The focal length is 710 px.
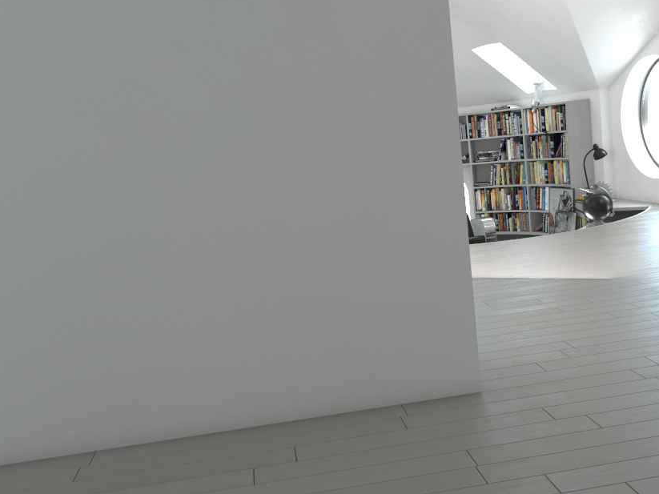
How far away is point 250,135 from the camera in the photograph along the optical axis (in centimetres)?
287

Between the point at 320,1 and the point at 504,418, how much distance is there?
1.82 meters

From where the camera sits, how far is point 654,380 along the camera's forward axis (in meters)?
3.04

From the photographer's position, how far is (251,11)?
9.21 ft

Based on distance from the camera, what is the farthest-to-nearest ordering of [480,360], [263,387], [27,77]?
1. [480,360]
2. [263,387]
3. [27,77]

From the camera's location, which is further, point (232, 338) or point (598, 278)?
point (598, 278)

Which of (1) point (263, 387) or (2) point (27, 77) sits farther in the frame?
(1) point (263, 387)

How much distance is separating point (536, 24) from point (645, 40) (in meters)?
1.31

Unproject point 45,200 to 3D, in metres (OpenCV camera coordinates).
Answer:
(-1.12, -0.18, 2.82)

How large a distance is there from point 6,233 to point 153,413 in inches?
36.8

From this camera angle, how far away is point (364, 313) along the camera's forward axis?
303 centimetres

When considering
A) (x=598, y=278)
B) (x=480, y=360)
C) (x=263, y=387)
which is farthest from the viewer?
(x=598, y=278)

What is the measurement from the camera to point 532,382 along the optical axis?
318 cm

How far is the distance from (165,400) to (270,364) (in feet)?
1.50

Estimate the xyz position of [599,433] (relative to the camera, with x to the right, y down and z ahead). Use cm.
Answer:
(99, 68, 260)

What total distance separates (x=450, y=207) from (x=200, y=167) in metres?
1.05

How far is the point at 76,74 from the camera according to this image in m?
2.77

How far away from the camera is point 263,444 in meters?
2.84

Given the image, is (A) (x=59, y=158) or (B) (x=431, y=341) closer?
(A) (x=59, y=158)

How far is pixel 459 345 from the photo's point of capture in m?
3.10

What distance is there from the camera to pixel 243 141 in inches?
113

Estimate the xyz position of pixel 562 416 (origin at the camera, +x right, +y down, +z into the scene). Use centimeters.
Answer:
(91, 67, 278)

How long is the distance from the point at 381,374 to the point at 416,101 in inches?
46.1
